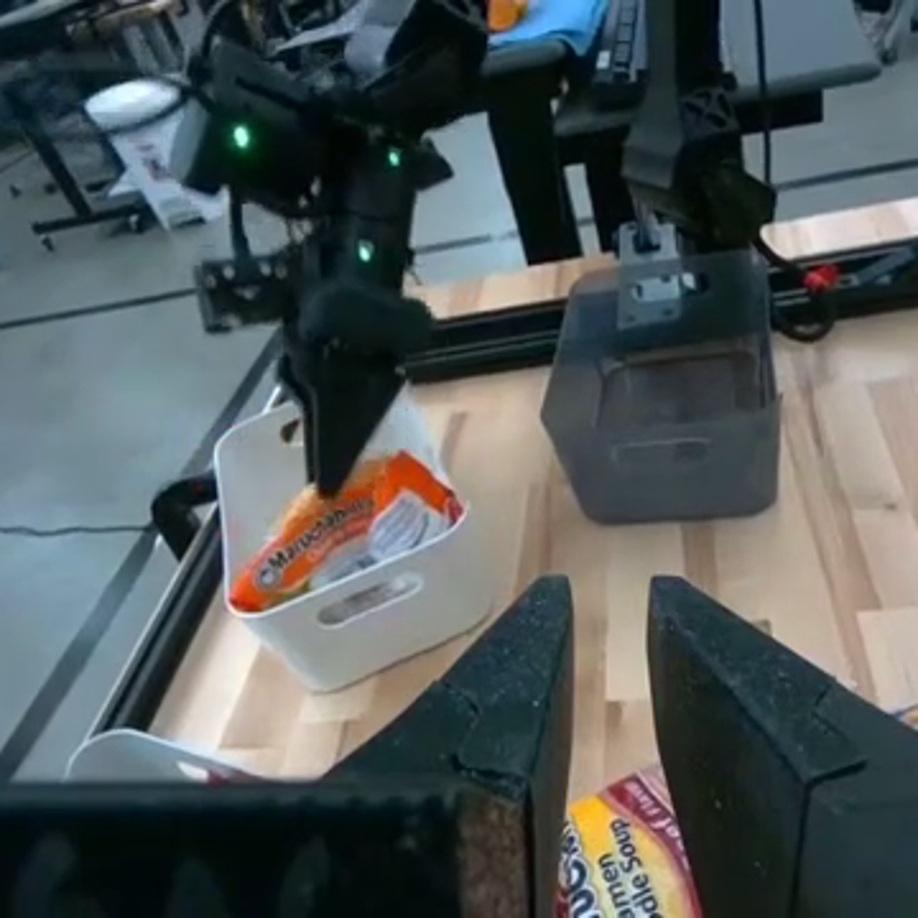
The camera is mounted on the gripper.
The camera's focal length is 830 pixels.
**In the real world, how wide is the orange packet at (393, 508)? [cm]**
4.7 centimeters

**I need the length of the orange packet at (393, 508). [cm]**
11.2 centimeters

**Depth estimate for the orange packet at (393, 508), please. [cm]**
44.4 centimeters

